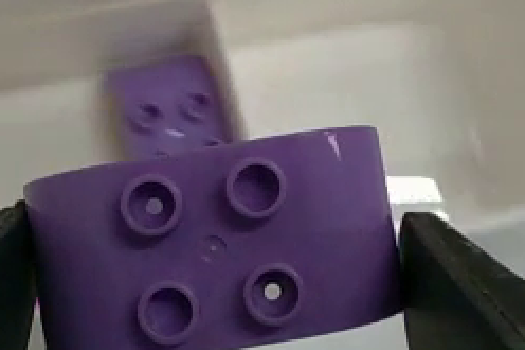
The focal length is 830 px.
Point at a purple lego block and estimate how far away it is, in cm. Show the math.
Position in the image: (240, 245)
Opposite edges: (36, 279), (390, 221)
Size in the image = sqrt((390 - 36)^2 + (279 - 221)^2) = 359 px
Real size: about 5.9 cm
Depth = focal length * real size / size in the image = 830 * 5.9 / 359 = 13.6 cm
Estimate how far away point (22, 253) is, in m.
0.13
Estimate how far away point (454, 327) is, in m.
0.11
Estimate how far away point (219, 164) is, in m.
0.13
